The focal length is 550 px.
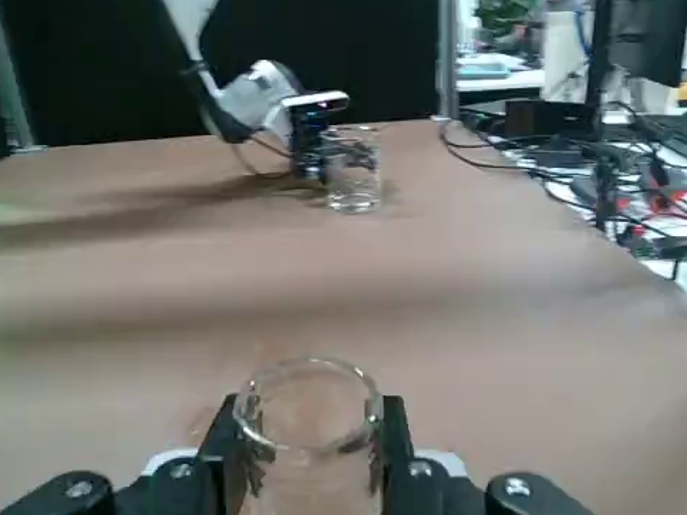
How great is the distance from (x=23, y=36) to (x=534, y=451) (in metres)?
1.541

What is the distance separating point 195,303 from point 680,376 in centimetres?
48.0

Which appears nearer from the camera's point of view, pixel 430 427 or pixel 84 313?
pixel 430 427

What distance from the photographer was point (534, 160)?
107.2cm

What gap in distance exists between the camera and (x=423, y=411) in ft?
1.448

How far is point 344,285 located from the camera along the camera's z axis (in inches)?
25.38

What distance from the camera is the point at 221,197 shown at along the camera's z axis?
0.987 m

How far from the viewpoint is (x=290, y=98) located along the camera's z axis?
87.1 centimetres

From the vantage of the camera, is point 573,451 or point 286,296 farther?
point 286,296

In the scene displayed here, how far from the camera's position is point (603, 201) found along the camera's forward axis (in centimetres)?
76.7

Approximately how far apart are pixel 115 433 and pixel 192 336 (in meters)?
0.140

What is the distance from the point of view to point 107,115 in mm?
1469

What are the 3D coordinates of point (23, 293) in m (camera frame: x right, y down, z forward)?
(-0.392, 0.044, 0.677)

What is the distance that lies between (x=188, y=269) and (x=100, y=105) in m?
0.968

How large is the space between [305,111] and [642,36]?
2.515ft

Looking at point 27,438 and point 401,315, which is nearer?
point 27,438

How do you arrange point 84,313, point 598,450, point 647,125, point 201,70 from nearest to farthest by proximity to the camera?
point 598,450
point 84,313
point 201,70
point 647,125

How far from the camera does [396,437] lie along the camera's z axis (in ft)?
0.414

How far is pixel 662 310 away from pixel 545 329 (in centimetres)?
12.6

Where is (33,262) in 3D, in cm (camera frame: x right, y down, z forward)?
(-43.0, 0.7, 76.4)

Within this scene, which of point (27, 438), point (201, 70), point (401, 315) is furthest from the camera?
point (201, 70)

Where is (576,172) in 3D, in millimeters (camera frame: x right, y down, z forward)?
(433, -158, 1010)

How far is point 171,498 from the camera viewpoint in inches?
3.97
